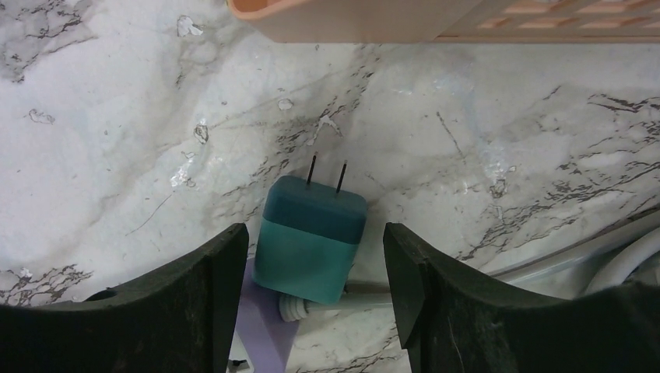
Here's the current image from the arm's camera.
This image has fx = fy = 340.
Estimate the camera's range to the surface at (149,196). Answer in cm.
About 16.5 cm
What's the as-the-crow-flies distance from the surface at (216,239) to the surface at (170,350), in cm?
About 5.0 cm
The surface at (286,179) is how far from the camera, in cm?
About 15.2 cm
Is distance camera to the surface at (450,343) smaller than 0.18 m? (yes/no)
Yes
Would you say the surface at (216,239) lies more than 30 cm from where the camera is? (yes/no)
No
